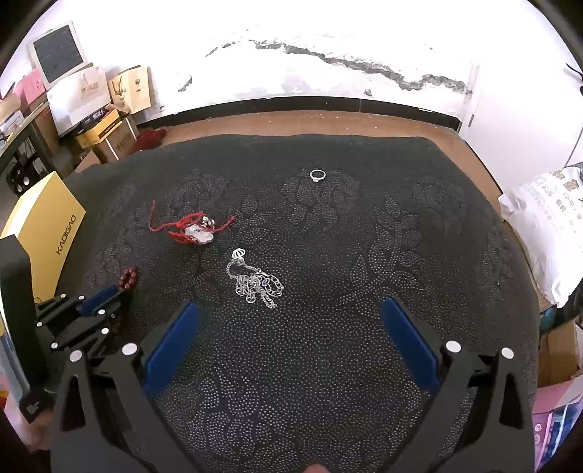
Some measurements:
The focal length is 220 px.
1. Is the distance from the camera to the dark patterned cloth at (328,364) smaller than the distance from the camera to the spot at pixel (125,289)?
yes
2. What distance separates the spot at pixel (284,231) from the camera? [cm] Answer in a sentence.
The spot at pixel (284,231) is at a depth of 22.7cm.
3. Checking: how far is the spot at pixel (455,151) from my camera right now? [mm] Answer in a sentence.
Looking through the camera, the spot at pixel (455,151) is about 1074mm away.
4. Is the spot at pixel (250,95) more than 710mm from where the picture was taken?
yes
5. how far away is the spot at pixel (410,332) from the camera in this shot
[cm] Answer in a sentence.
Seen from the camera, the spot at pixel (410,332) lies at a depth of 7.9cm.
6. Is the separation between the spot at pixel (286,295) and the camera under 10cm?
no
